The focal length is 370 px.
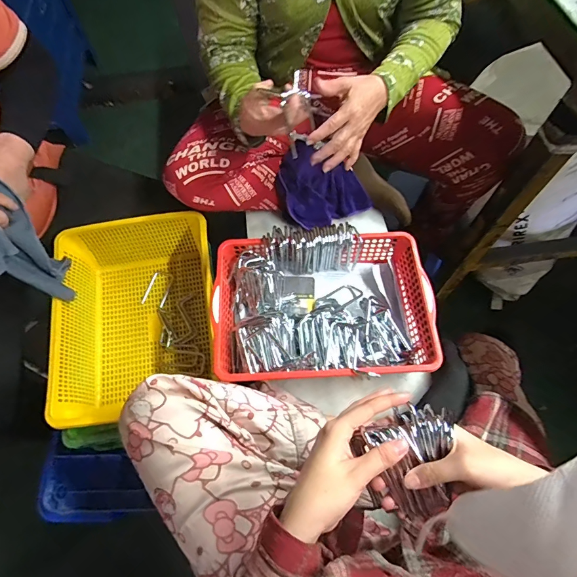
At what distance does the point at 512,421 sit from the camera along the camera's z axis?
1.794 feet

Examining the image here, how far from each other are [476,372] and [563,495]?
0.555 metres

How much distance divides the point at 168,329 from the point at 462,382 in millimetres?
585

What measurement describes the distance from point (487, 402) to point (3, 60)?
961 mm

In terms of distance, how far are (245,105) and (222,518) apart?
1.867 feet

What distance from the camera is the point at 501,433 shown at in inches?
21.10

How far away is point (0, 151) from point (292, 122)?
1.568 ft

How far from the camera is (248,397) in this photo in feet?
1.817

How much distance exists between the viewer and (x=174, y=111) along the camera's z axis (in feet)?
7.207

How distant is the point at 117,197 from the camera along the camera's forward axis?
0.834 m

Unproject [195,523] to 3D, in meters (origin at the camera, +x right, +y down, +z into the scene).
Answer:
(-0.114, 0.288, 0.451)

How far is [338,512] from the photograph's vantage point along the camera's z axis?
1.034 feet

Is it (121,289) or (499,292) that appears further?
(499,292)

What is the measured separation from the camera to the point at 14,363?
0.809m

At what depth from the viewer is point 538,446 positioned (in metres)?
0.525

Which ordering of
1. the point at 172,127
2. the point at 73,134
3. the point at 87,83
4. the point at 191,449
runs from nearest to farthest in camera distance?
the point at 191,449 < the point at 73,134 < the point at 87,83 < the point at 172,127

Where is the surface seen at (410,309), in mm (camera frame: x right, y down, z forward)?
(228, 39, 688)

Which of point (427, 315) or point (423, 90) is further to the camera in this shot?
point (423, 90)

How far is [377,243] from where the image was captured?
700 mm

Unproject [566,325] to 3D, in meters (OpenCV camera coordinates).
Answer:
(0.885, 0.118, 1.171)

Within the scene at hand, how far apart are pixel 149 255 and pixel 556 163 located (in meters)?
0.804

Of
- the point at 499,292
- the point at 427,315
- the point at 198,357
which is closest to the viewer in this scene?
the point at 427,315

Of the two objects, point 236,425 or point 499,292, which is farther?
point 499,292
